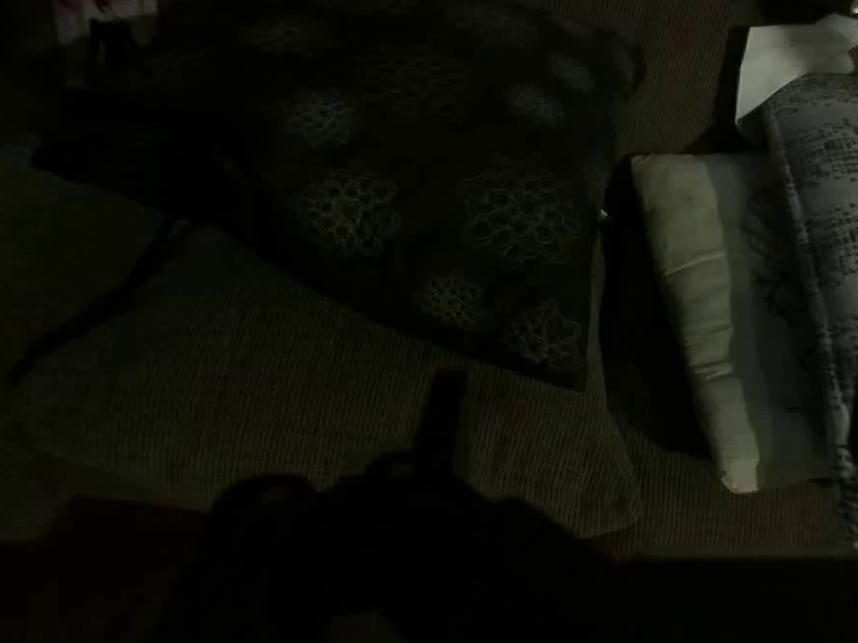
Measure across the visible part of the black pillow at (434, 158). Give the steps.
Real span ≈ 37.3 cm
Edges: (138, 60), (596, 212)
Span in pixels = √((596 - 138)² + (212 - 60)²) = 483 px
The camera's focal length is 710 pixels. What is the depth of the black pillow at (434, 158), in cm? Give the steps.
Distance = focal length × real span / span in pixels = 710 × 37.3 / 483 = 54.8 cm
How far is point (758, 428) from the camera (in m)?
0.68
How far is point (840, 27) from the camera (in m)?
0.81
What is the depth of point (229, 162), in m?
0.54
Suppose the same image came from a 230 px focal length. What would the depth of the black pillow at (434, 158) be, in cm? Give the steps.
Distance = focal length × real span / span in pixels = 230 × 37.3 / 483 = 17.8 cm
